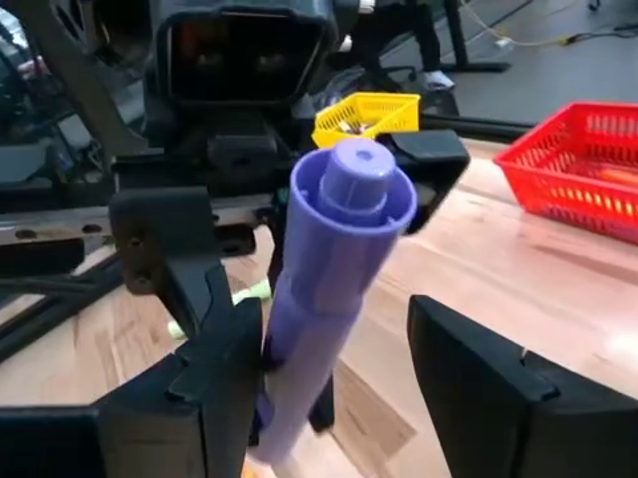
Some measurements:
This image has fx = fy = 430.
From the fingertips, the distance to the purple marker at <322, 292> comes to 1.2 in.
